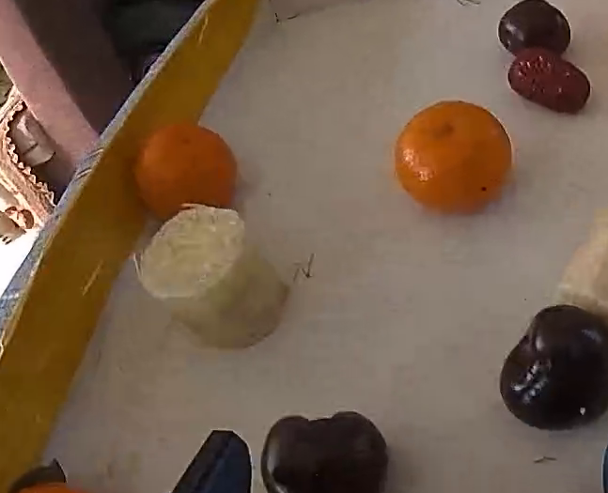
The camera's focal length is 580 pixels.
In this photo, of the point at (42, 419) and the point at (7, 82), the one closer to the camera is the point at (42, 419).
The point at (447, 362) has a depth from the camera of 0.150 m.
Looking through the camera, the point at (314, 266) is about 0.187 m away.
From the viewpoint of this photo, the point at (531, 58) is 0.190 m away.
